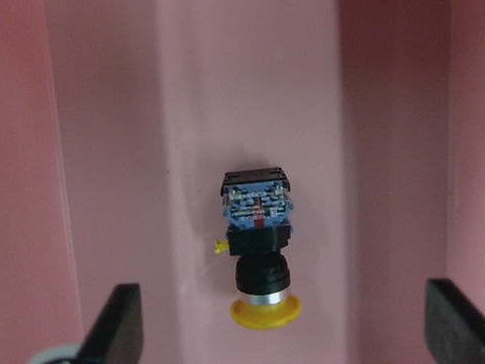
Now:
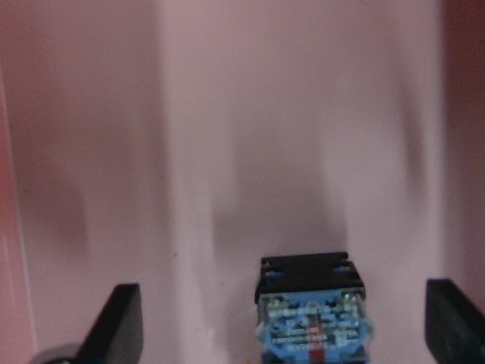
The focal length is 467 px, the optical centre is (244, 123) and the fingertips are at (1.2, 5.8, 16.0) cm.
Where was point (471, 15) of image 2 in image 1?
[355, 14]
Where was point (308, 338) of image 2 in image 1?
[253, 212]
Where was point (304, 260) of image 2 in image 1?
[252, 171]
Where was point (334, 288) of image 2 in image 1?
[269, 181]
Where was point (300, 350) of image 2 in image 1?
[248, 219]
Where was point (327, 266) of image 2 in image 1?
[266, 172]
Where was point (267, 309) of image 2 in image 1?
[228, 196]
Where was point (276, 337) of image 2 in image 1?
[233, 212]
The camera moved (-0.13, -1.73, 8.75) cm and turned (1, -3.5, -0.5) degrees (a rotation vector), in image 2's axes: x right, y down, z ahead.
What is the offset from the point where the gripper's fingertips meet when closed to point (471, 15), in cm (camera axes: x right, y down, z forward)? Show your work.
In image 1: (355, 14)
Lens distortion: small
With the camera's turn undone = (355, 14) rotated by (-1, 3.5, 0.5) degrees = (386, 22)
Parallax in x = 386 - 471 = -85 px
Pixels from centre = 386 - 244 = 142 px
Depth = (focal length · move right - pixels from centre · move ahead) / parallax = (467 · (-0.13) - 142 · 8.75) / (-85) = (-60.71 - 1242.5) / (-85) = -1303.21 / (-85) = 15.3 cm
Right of the camera = (x - centre x) · depth / focal length = (471 - 244) · 15.3 / 467 = 7.4 cm
Down from the camera = (y - centre y) · depth / focal length = (15 - 123) · 15.3 / 467 = -3.5 cm
From the fingertips = (right, down, depth) - fingertips = (7.4, -3.5, 15.3) - (1.2, 5.8, 16.0) = (6.2, -9.3, -0.7) cm
Between the fingers? no
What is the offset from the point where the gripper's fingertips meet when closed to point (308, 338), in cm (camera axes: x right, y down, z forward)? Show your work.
In image 1: (253, 212)
Lens distortion: small
With the camera's turn undone = (253, 212) rotated by (-1, 3.5, 0.5) degrees = (281, 221)
Parallax in y = 221 - 338 = -117 px
Pixels from centre = 221 - 123 = 98 px
Depth = (focal length · move down - pixels from centre · move ahead) / parallax = (467 · (-1.73) - 98 · 8.75) / (-117) = (-807.91 - 857.5) / (-117) = -1665.41 / (-117) = 14.2 cm
Right of the camera = (x - centre x) · depth / focal length = (308 - 244) · 14.2 / 467 = 1.9 cm
Down from the camera = (y - centre y) · depth / focal length = (338 - 123) · 14.2 / 467 = 6.5 cm
From the fingertips = (right, down, depth) - fingertips = (1.9, 6.5, 14.2) - (1.2, 5.8, 16.0) = (0.7, 0.7, -1.8) cm
Between the fingers? yes
